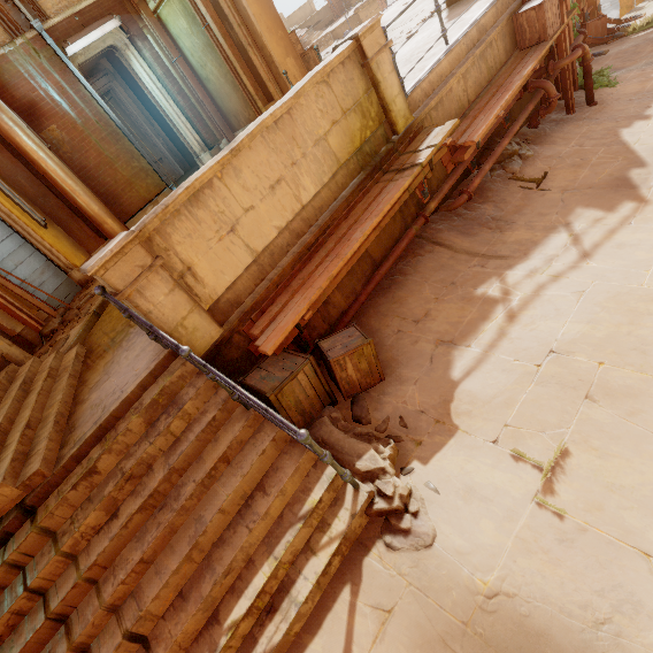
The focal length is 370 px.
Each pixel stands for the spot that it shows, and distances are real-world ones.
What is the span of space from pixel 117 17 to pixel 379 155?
28.2 feet

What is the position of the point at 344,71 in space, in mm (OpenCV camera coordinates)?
(246, -3576, 5337)

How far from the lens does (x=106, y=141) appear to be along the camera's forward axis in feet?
31.7

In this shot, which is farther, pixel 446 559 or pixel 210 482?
pixel 210 482

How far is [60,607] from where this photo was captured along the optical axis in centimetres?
306

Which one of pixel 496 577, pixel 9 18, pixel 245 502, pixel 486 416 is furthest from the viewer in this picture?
pixel 9 18

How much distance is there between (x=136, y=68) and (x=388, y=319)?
10421mm

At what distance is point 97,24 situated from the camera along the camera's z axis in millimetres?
9060

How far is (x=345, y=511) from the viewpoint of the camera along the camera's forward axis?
329 centimetres

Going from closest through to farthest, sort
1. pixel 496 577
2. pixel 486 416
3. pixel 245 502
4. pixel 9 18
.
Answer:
pixel 496 577 → pixel 245 502 → pixel 486 416 → pixel 9 18

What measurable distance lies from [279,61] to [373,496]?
32.3 feet

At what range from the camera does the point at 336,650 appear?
9.01 ft

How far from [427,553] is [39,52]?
1244 cm

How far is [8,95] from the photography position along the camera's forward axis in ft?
27.3

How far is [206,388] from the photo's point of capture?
4006 millimetres

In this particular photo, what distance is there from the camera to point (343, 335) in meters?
4.68

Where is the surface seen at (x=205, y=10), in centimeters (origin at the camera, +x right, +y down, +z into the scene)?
(-277, -717, 860)

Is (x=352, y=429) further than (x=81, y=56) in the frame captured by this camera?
No

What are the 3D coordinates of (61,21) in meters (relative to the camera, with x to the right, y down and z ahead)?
(-6.26, -7.18, 8.79)

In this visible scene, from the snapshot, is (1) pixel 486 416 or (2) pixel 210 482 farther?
(1) pixel 486 416

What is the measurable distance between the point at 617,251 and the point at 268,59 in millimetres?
8521

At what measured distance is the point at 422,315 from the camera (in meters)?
5.33

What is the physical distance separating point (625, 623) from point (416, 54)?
9.52 meters
